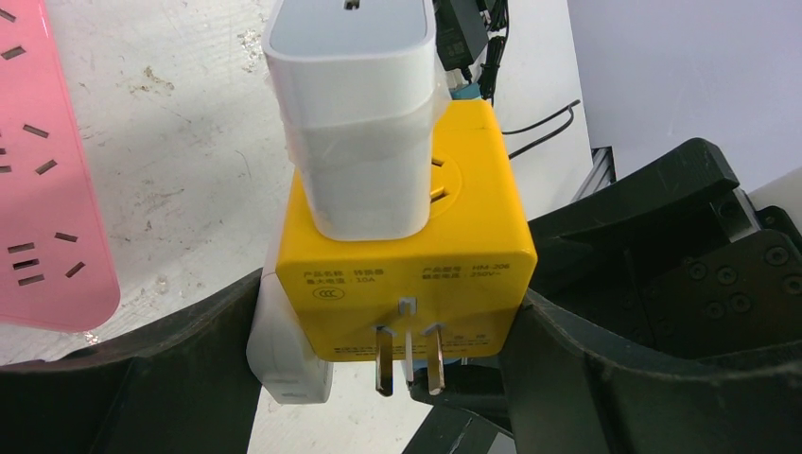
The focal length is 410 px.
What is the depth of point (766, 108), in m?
0.579
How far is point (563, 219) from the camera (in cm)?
16.5
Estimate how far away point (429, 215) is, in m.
0.096
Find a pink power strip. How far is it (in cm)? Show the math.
Pixel: (60, 288)
Endpoints: (60, 64), (60, 330)
Apparent size = 330 − 64 = 266 px
True size ≈ 10.6 cm
Depth = focal length × true size ÷ apparent size = 410 × 10.6 ÷ 266 = 16.3 cm
